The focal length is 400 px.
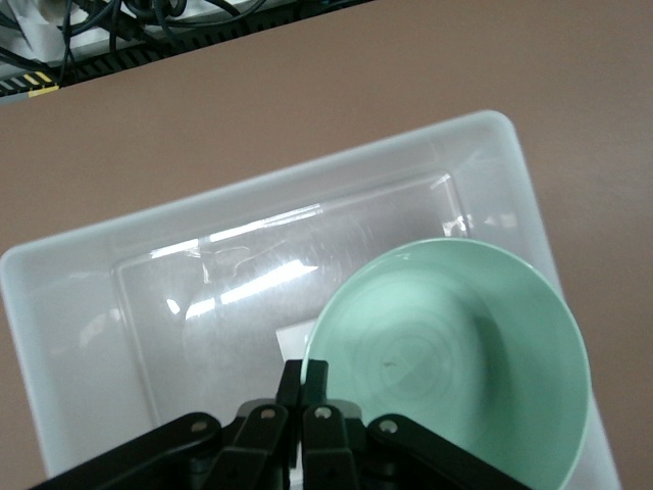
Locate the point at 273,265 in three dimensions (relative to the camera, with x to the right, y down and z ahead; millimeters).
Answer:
(-46, 14, 329)

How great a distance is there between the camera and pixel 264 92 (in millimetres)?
335

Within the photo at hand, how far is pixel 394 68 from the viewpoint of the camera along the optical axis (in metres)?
0.331

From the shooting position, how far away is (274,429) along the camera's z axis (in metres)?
0.110

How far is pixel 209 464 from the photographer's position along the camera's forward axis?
0.353 ft

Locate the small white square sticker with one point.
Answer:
(296,337)

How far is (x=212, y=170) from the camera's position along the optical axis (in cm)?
33.5

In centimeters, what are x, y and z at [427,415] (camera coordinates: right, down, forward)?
(5.0, 8.6, 20.3)

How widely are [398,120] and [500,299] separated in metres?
0.195

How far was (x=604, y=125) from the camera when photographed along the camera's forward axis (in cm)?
32.3

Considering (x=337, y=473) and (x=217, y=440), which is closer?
(x=337, y=473)

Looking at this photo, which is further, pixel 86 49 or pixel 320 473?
pixel 86 49

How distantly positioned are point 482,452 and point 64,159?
382 mm

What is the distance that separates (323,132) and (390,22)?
10.9cm

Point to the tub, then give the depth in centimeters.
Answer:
(62, 337), 27.1 centimeters

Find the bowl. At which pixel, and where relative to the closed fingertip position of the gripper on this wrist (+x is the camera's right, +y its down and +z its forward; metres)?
(460, 357), offset (0.078, -0.006, 0.040)

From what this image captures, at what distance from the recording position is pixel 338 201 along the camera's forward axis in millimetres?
328

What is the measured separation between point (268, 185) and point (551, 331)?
172 mm

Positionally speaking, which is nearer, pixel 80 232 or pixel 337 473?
pixel 337 473

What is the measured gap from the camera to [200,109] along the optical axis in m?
0.337
